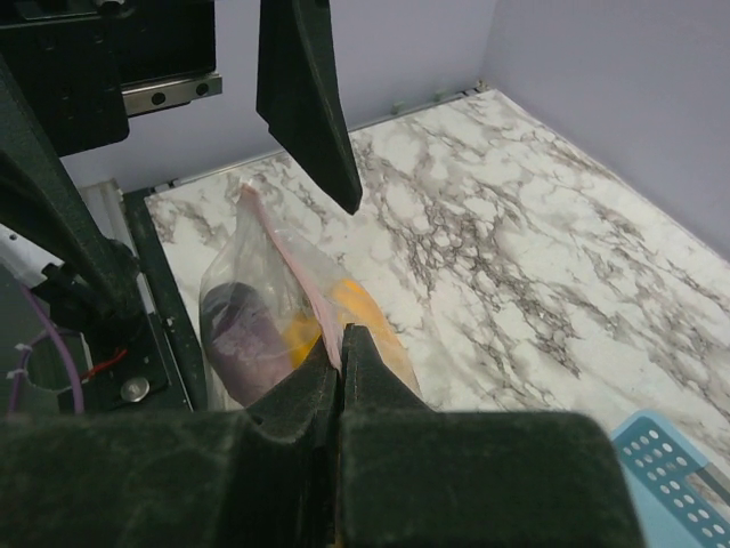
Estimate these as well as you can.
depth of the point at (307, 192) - 27.8 inches
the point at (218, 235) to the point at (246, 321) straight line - 20.5 inches
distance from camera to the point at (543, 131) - 32.6 inches
